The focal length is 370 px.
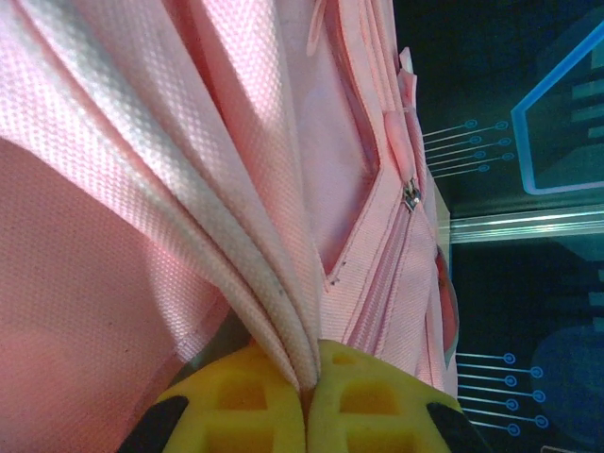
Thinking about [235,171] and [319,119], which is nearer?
[235,171]

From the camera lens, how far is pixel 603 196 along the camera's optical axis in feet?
2.08

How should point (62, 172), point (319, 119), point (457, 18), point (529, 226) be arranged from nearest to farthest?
point (62, 172), point (319, 119), point (457, 18), point (529, 226)

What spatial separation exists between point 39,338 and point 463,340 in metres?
0.74

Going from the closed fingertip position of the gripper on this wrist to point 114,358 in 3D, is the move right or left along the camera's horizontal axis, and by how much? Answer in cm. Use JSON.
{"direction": "left", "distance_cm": 4.3}

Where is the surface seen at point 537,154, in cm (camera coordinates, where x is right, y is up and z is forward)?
(37.5, 11.4, 57.9)

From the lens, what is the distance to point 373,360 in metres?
0.08

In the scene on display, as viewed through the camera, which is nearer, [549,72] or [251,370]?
[251,370]

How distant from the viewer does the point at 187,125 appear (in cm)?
6.5

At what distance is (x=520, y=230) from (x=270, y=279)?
777 mm

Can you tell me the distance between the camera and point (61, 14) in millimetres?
52

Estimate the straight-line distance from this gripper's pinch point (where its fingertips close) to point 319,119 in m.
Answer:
0.12

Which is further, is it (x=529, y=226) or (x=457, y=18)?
(x=529, y=226)

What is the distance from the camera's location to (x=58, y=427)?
0.240 ft

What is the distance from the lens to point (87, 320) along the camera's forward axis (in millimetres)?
78

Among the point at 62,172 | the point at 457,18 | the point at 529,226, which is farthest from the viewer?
the point at 529,226

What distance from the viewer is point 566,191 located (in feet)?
2.10

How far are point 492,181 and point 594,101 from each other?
0.20 m

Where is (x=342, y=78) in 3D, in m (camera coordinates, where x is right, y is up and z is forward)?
(0.021, 0.076, 0.190)

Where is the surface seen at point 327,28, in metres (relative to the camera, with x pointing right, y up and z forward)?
(0.012, 0.095, 0.176)

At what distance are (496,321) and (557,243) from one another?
18.7 centimetres

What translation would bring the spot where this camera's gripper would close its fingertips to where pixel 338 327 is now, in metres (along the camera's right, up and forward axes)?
(0.012, -0.004, 0.043)

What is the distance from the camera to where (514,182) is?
0.65 m

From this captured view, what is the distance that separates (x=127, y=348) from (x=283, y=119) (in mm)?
63

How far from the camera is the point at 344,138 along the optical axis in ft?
0.62

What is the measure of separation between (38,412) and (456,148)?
63.4 centimetres

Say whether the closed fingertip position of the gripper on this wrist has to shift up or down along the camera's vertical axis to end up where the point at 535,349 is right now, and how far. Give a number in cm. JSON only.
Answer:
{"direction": "down", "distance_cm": 17.8}
